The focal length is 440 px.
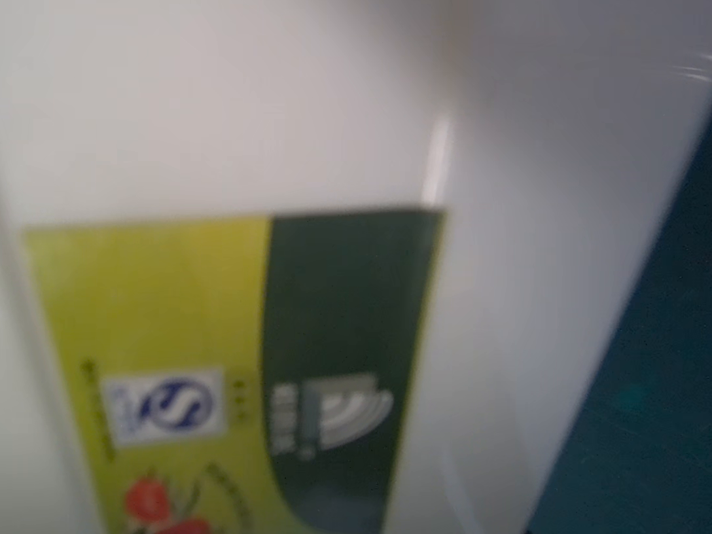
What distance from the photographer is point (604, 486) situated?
0.214 m

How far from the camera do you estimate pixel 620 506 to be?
221 mm

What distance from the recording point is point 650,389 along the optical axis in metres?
0.193

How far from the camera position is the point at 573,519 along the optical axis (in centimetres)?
22.0

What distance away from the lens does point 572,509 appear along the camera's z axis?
0.217 meters

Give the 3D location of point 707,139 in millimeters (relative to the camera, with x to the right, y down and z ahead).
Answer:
(99, -34, 155)

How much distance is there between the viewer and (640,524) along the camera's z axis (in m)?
0.228

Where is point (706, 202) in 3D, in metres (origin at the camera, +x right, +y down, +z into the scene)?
(0.105, -0.018, 0.164)

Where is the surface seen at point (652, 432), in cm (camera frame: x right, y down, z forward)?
(11.4, 6.3, 20.4)

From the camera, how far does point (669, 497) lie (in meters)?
0.223

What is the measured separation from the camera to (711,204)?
165 mm

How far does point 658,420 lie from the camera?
7.92 inches
